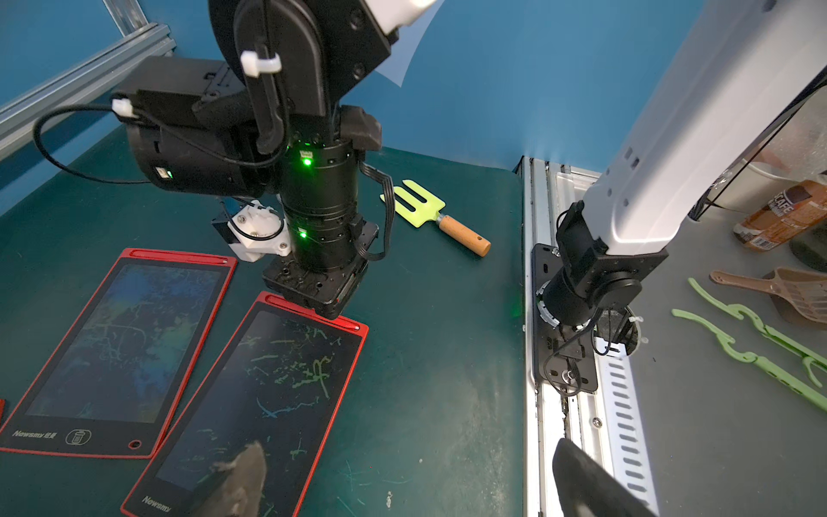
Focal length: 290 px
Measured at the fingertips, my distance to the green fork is 39.0 cm.
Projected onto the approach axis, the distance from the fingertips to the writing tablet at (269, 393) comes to 15.6 cm.
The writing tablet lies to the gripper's left.
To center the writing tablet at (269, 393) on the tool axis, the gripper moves 14.3 cm left and 14.4 cm down.
